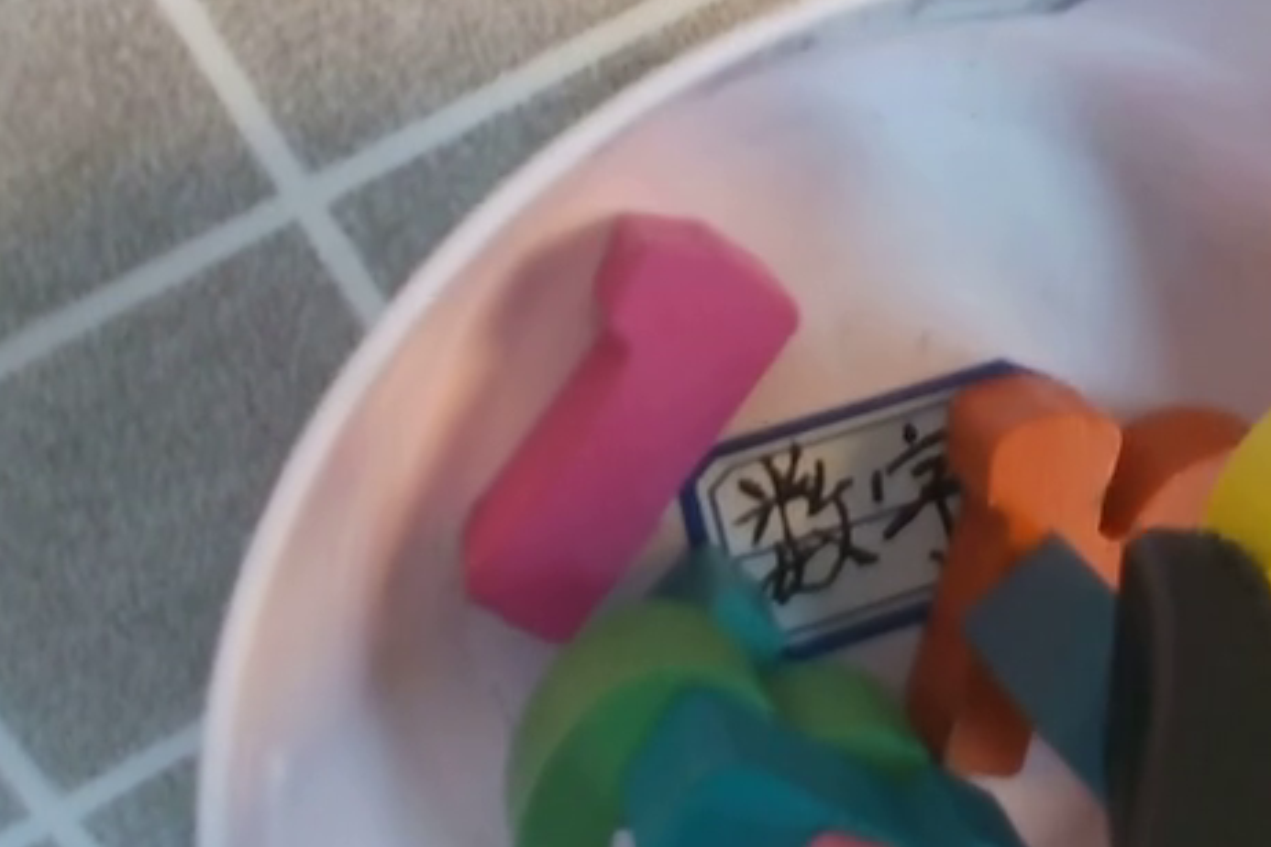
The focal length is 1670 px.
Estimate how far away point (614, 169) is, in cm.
14.5
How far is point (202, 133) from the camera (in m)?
0.14
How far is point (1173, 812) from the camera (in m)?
0.08
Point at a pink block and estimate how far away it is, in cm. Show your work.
Location: (617, 413)
Edges: (477, 603), (728, 242)
Span in the image = √((728 - 477)² + (603 - 242)²) = 440 px
Real span ≈ 3.8 cm
Depth = focal length · real span / span in the image = 1670 · 3.8 / 440 = 14.4 cm
